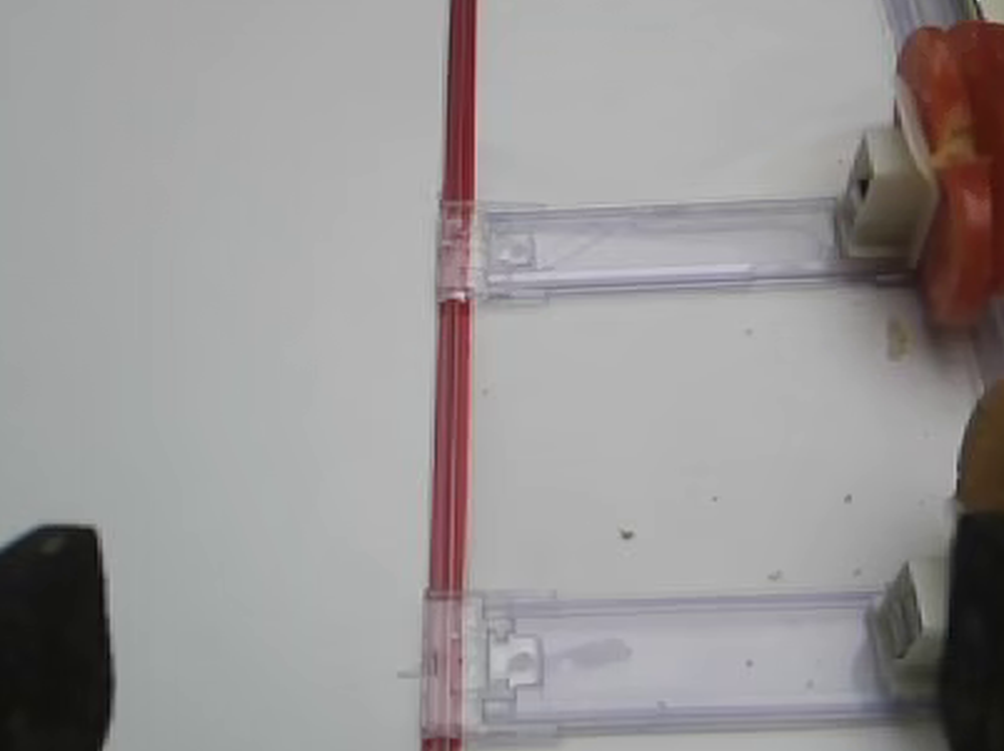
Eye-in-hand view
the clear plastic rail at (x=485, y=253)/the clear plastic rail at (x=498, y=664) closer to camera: The clear plastic rail at (x=498, y=664).
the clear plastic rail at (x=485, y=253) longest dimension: 133 millimetres.
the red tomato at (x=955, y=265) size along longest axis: 48 millimetres.
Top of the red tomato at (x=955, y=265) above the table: 61 millimetres.
